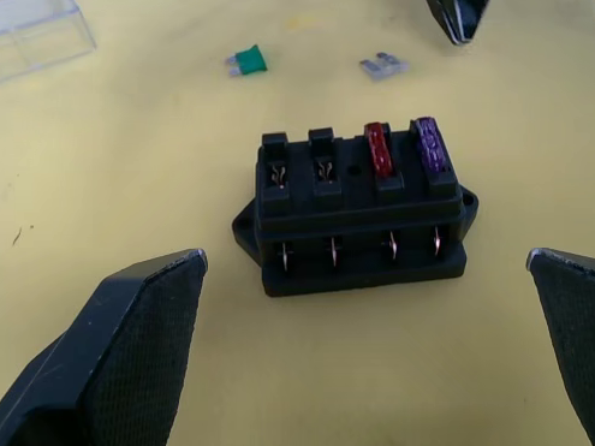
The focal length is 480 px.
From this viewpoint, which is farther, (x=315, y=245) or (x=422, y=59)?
(x=422, y=59)

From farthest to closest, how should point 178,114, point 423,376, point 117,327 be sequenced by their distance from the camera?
1. point 178,114
2. point 423,376
3. point 117,327

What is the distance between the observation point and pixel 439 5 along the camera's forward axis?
0.214 meters

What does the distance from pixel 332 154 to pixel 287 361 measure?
64 millimetres

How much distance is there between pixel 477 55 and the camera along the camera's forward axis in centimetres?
21.8

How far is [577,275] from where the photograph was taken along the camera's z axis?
0.081m

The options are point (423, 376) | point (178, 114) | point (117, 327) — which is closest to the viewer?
point (117, 327)

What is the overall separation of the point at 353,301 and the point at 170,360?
0.073 m

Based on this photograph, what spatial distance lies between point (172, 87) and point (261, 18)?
0.069 meters

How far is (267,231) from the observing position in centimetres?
13.6

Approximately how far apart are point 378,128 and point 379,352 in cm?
6.6

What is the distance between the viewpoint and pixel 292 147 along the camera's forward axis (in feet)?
0.502

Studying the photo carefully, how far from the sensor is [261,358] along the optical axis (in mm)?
133

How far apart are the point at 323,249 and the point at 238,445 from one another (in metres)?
0.058

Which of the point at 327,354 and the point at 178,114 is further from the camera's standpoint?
the point at 178,114

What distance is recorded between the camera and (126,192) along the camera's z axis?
180 millimetres

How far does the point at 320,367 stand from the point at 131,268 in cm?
6.7

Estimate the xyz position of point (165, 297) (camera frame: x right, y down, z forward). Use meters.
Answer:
(-0.022, 0.013, 0.081)

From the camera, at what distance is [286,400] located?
12.4 centimetres

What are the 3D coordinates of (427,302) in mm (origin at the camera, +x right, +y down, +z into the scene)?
(39, 24, 142)

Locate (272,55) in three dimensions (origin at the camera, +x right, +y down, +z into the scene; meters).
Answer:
(-0.012, -0.081, 0.230)

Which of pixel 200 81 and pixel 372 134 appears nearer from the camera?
pixel 372 134

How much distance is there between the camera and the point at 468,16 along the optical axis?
21.0cm
